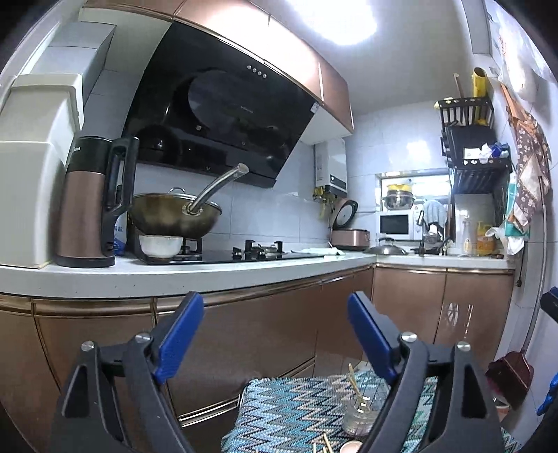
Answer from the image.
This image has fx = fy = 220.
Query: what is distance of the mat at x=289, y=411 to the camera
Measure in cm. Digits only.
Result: 38.0
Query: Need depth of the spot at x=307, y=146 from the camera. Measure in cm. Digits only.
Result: 163.0
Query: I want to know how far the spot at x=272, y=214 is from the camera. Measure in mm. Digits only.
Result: 1359
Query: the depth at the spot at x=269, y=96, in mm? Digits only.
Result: 829
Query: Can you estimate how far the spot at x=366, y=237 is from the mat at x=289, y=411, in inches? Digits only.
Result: 56.4
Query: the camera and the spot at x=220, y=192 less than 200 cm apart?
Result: Yes
